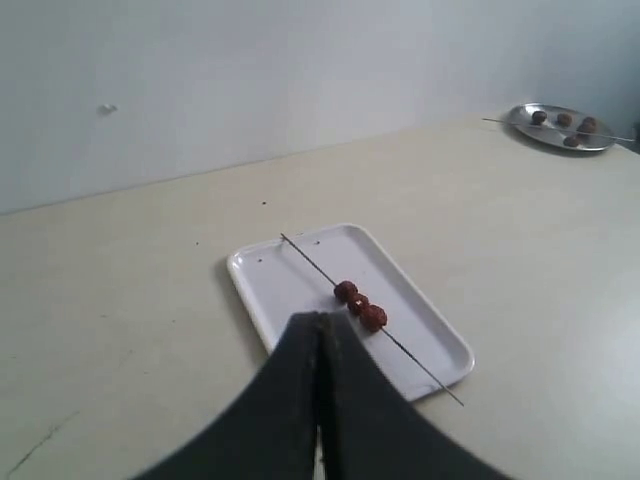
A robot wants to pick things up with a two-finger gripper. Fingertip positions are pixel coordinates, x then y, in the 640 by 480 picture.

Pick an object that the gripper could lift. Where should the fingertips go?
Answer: [[342, 316], [370, 301]]

